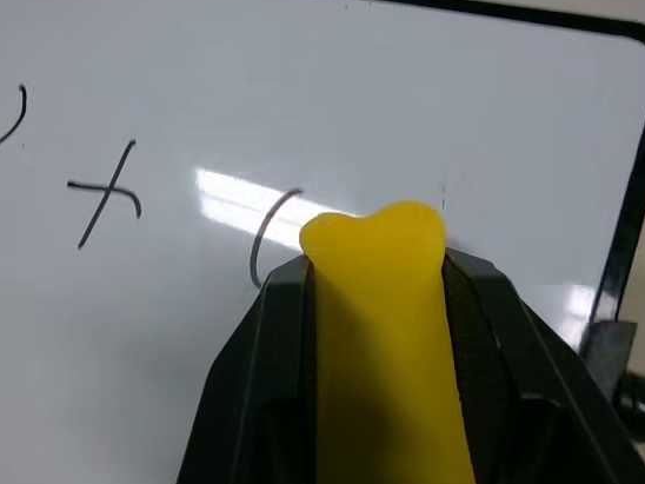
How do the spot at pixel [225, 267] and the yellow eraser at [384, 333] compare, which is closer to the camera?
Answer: yellow eraser at [384, 333]
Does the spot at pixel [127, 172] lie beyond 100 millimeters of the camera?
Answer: yes
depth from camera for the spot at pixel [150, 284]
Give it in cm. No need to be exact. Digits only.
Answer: 14
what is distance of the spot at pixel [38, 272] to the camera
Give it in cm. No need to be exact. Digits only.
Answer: 15
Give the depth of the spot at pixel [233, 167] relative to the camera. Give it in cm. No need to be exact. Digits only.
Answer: 14
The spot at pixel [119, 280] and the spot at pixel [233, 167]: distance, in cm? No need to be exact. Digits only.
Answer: 5
